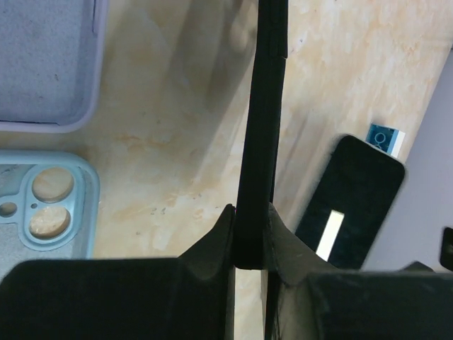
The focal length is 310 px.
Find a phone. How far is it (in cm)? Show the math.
Location: (363, 176)
Edges: (316, 187), (383, 220)
Apparent size = sqrt((383 - 316)^2 + (220 - 187)^2) = 75 px
Real size: about 6.0 cm
Depth = focal length * real size / apparent size = 310 * 6.0 / 75 = 24.8 cm
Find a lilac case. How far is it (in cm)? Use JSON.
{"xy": [25, 45], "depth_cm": 10.8}
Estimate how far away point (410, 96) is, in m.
0.51
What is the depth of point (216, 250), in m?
0.09
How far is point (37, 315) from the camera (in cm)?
3.0
